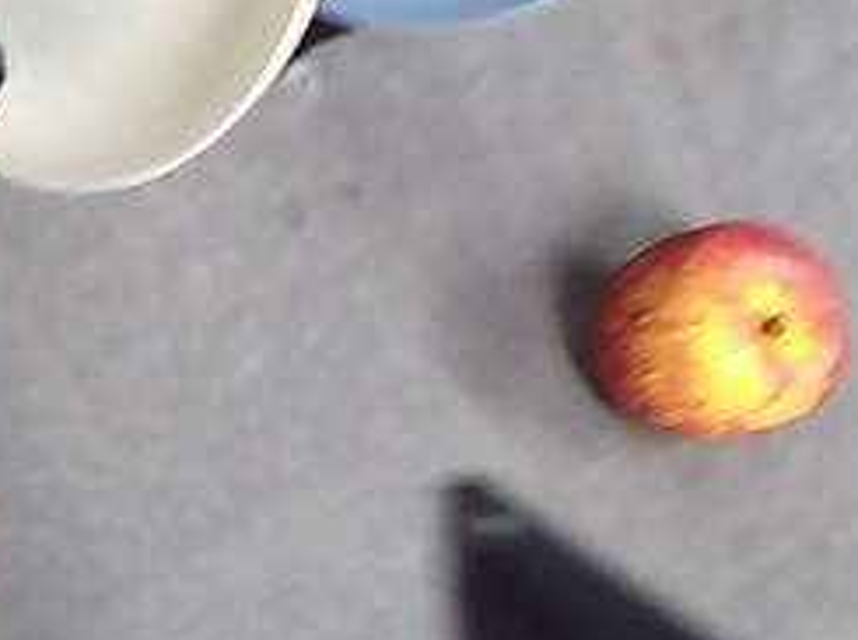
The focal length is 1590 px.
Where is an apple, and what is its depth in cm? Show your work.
Pixel: (719, 330)
Edge pixels: (590, 328), (845, 328)
Size in pixels = 845 - 590 = 255 px
True size: about 8.0 cm
Depth = focal length * true size / size in pixels = 1590 * 8.0 / 255 = 49.9 cm
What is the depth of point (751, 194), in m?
0.609
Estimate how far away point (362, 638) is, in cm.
48.2
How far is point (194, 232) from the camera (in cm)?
52.0
